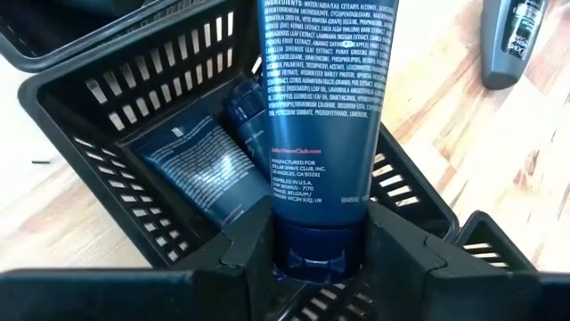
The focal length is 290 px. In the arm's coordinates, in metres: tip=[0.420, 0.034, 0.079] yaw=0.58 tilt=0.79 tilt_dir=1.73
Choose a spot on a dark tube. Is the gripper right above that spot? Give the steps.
Dark tube: pixel (321, 106)
Spot straight below the gripper: (313, 214)
Offset right in the picture: about -0.017 m, after correcting for the viewing angle (in raw pixels, the point is right of the landing spot)
Offset up in the picture: about 0.020 m
Picture right, in the arm's axes = (cos(yaw), sin(yaw)) = (cos(0.58), sin(0.58)) = (0.836, 0.548)
Picture up, in the arm's axes = (-sin(yaw), cos(yaw)) = (-0.548, 0.836)
Move = offset right * picture right + offset up * picture up = -0.017 * (0.836, 0.548) + 0.020 * (-0.548, 0.836) = (-0.025, 0.007) m
Target = tip + move = (0.420, 0.034) + (-0.025, 0.007) = (0.395, 0.041) m
Distance to move = sqrt((-0.025)^2 + 0.007^2) = 0.026 m
Lined up (within 0.02 m)? 0.026 >= 0.02, so no
